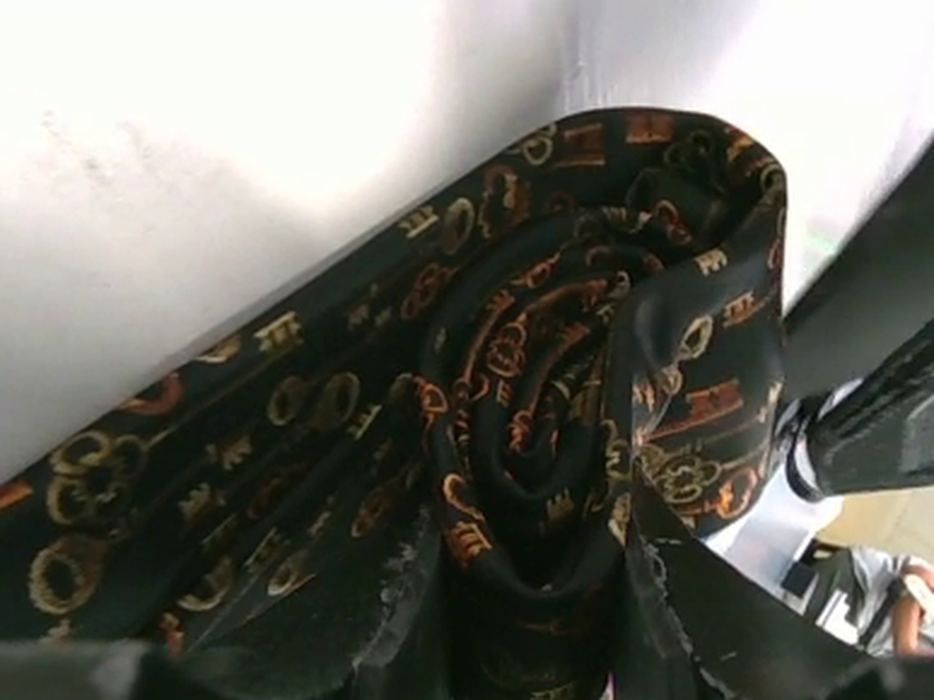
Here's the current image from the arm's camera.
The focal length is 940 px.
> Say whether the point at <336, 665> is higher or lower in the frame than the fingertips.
lower
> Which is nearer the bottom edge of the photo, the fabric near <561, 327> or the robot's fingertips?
the robot's fingertips
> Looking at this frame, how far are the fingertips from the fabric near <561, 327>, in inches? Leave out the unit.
1.0
